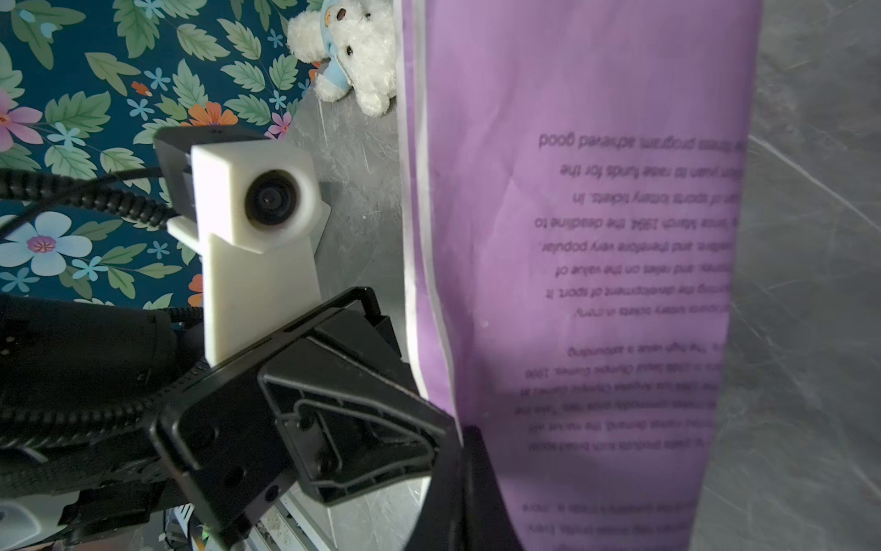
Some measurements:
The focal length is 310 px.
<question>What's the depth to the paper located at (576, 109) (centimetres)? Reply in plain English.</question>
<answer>The camera is 7.1 cm from the paper located at (576, 109).</answer>
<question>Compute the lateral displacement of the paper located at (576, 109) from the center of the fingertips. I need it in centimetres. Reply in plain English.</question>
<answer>It's 2.7 cm to the right.</answer>
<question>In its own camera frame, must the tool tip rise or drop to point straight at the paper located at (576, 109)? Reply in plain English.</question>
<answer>Shift up.</answer>
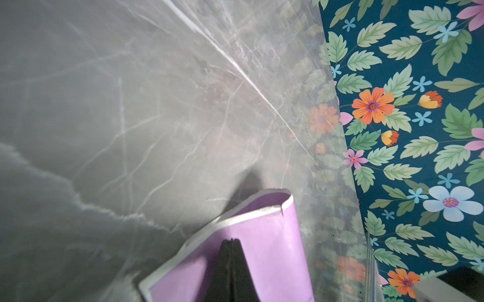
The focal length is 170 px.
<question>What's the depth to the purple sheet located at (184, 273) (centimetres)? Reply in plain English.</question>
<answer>The camera is 7.2 cm from the purple sheet.</answer>
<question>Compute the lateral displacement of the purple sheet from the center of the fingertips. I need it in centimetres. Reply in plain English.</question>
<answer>It's 2.1 cm to the left.</answer>
